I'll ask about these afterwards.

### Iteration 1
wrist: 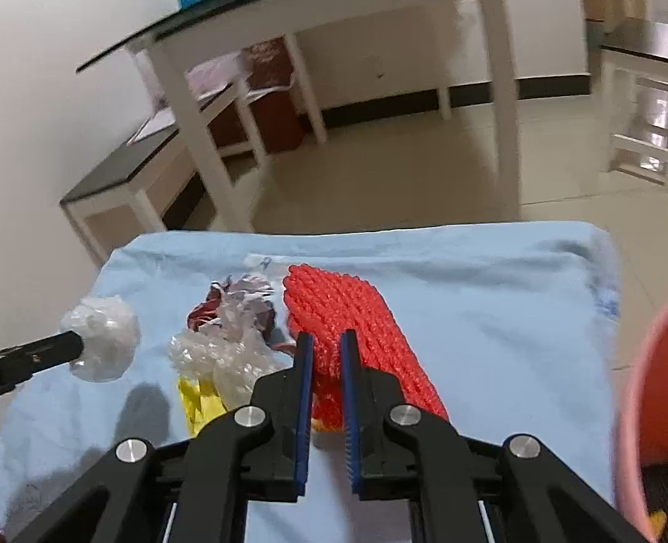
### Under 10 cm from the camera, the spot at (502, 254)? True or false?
false

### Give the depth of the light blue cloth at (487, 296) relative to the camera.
It's about 26.5 cm away.

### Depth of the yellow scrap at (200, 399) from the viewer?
Maybe 24.3 cm.

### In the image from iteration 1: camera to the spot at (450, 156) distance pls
Its depth is about 139.4 cm.


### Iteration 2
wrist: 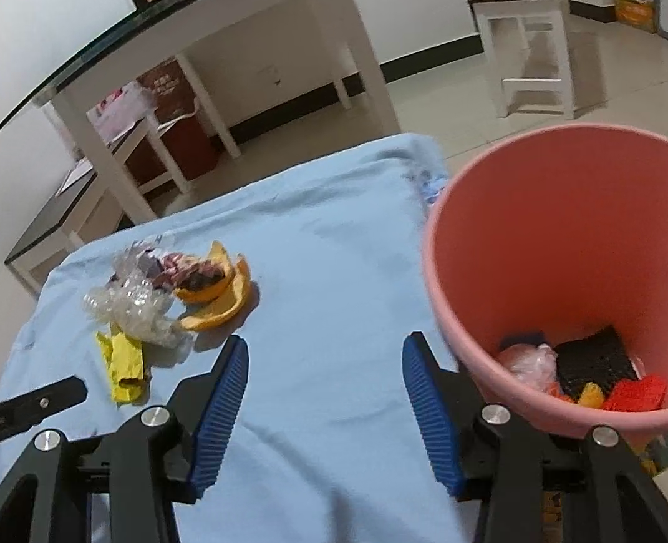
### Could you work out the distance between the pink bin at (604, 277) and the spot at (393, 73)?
Roughly 180.8 cm in a straight line.

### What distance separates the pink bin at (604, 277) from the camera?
I'd say 28.8 cm.

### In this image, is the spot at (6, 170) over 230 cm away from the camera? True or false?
false

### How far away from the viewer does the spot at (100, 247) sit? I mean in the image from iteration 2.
44.5 cm or so.

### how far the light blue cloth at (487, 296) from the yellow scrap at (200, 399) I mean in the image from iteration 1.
That's roughly 21.5 cm.


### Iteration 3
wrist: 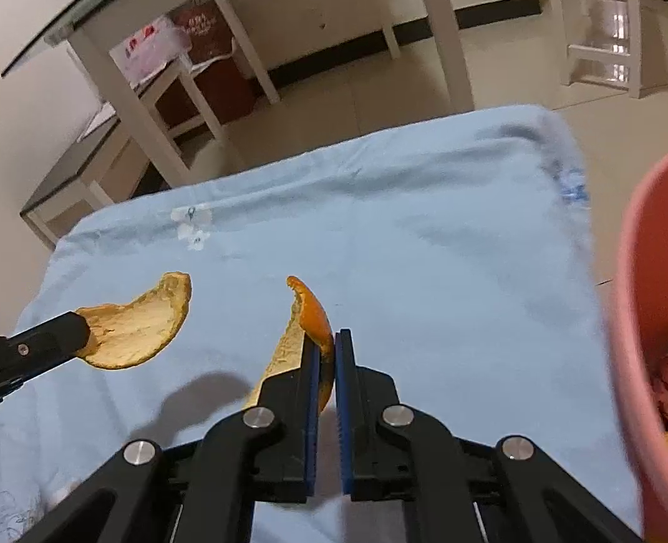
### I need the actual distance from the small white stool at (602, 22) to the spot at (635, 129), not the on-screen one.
I get 93.9 cm.

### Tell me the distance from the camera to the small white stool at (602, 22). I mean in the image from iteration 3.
The depth is 118.5 cm.

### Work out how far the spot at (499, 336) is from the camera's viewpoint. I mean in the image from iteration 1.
Close to 23.7 cm.

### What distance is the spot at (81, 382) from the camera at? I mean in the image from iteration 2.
I'd estimate 20.9 cm.

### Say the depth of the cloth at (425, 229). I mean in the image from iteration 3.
Approximately 21.4 cm.

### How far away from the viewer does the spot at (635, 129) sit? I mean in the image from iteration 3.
It's 79.2 cm away.

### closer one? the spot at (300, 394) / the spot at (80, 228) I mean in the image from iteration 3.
The spot at (300, 394) is the nearer one.

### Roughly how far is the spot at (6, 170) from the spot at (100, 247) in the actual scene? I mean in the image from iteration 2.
105.2 cm

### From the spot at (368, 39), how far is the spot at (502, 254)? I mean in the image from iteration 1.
Approximately 165.5 cm.

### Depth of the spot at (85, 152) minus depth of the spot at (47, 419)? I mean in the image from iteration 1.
It's 77.9 cm farther away.

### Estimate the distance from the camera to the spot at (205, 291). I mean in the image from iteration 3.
Roughly 25.7 cm.

